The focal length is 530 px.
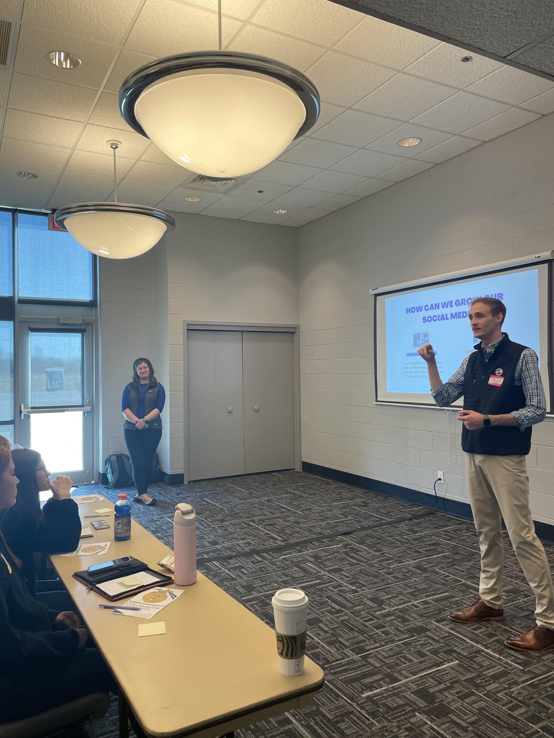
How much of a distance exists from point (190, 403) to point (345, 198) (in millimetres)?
3011

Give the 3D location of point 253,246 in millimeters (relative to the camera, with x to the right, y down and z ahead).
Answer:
(-305, -1569, 6801)

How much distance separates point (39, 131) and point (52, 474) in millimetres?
3970

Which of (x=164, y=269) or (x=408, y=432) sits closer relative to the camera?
(x=408, y=432)

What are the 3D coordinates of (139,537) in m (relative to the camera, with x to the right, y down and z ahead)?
(-0.60, 0.74, 2.34)

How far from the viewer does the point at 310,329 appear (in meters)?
6.88

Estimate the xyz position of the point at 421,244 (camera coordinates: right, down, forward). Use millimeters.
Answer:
(1408, -1211, 5152)

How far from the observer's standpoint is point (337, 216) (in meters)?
6.35

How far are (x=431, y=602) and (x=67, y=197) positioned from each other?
5.24 meters

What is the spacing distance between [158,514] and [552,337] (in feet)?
12.2

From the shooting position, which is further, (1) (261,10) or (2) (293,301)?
(2) (293,301)

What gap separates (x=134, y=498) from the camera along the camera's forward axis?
18.5 feet

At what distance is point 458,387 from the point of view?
2.96m

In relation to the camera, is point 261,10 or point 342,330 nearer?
point 261,10

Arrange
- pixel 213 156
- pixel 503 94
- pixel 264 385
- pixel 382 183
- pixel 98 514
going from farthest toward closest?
pixel 264 385, pixel 382 183, pixel 503 94, pixel 98 514, pixel 213 156

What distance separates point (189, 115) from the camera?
1.85 m

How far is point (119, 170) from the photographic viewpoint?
498 cm

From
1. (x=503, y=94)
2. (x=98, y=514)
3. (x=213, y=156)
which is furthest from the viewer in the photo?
(x=503, y=94)

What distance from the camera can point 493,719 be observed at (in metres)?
2.00

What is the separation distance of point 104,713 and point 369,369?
462cm

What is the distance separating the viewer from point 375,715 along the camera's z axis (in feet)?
6.68

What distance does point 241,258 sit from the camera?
22.0 feet

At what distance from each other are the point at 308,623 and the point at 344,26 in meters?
3.27
